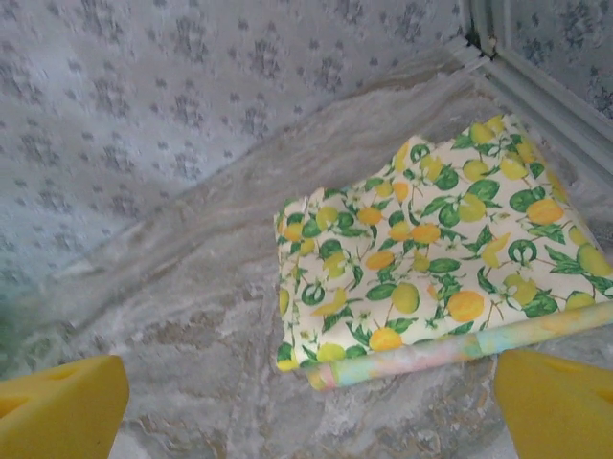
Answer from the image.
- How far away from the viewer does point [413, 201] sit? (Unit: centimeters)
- 33.2 centimeters.
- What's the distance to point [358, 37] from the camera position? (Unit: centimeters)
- 45.3 centimeters.
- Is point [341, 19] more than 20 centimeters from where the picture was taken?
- Yep.
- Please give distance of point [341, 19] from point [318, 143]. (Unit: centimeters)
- 14.5 centimeters.
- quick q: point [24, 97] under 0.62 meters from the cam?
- Yep.
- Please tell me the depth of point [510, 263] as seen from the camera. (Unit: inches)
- 10.4 inches.
